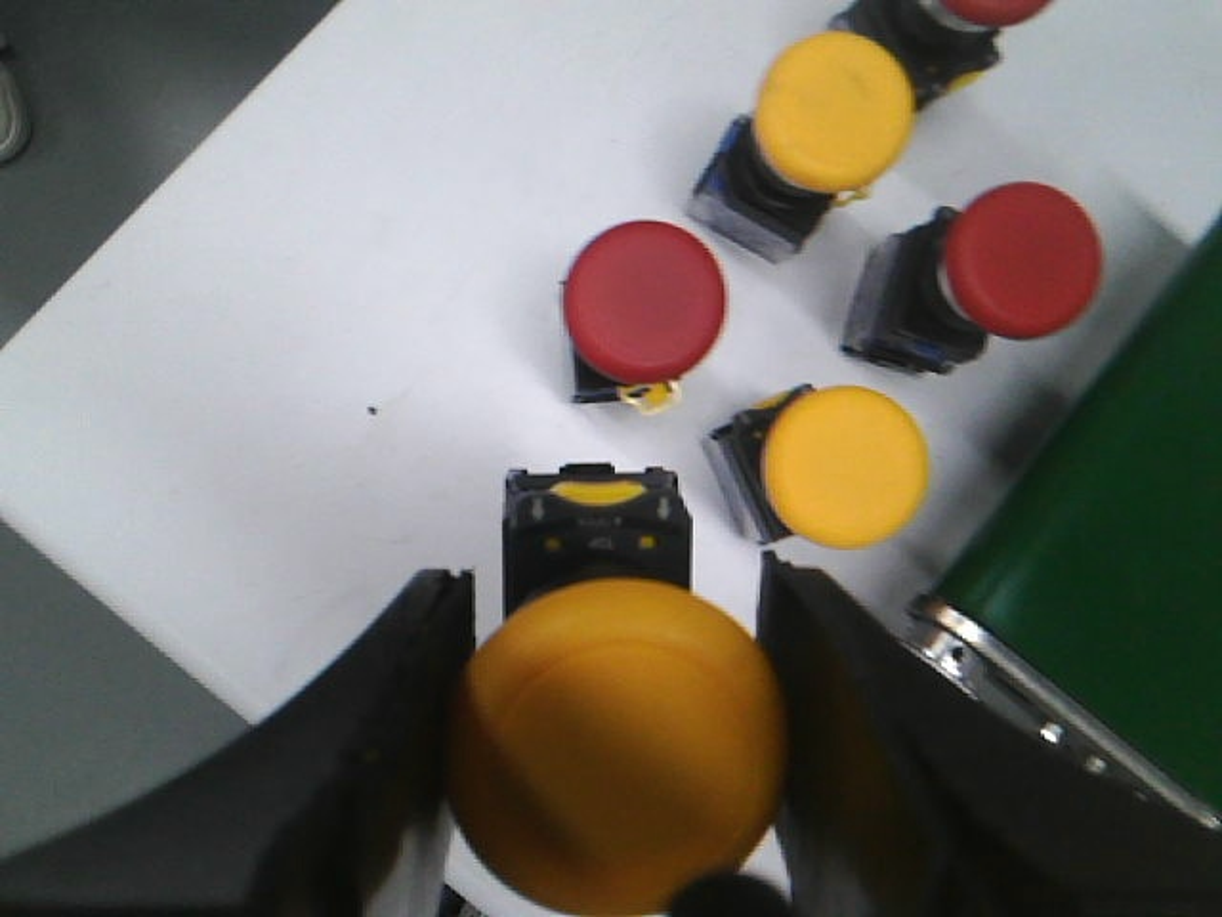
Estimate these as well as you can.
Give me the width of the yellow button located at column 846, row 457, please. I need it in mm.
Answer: 38 mm
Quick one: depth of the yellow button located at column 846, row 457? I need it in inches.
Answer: 8.4 in
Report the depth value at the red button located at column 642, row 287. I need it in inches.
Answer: 8.3 in
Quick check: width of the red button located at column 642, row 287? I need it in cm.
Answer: 3.7 cm
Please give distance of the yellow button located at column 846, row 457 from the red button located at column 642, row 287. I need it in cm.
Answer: 6.1 cm
